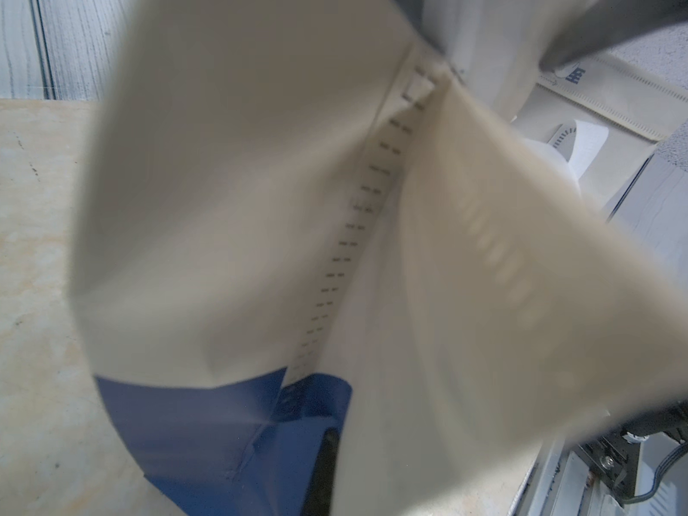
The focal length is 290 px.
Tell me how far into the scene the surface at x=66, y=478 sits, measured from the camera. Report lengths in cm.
Approximately 16.6 cm.
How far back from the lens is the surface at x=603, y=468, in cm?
Maybe 30.2 cm.
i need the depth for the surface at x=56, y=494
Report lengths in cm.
I'd say 16.0 cm.
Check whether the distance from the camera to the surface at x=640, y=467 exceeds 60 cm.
No
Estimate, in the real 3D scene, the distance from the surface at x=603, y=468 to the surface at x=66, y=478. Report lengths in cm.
The distance is about 47.2 cm.
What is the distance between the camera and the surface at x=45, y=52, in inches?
Around 14.5 in.
